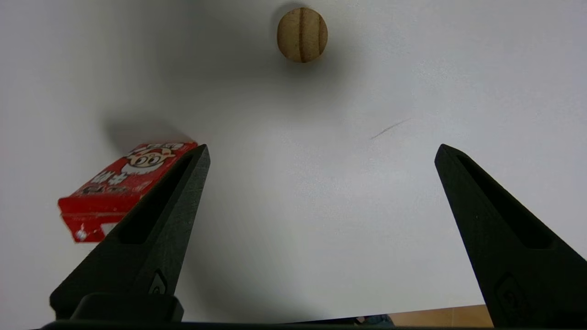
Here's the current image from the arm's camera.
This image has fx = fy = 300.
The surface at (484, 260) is 6 inches above the table.
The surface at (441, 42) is 0 inches above the table.
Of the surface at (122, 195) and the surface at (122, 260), the surface at (122, 195) is lower.
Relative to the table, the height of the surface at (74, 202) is 3 inches.
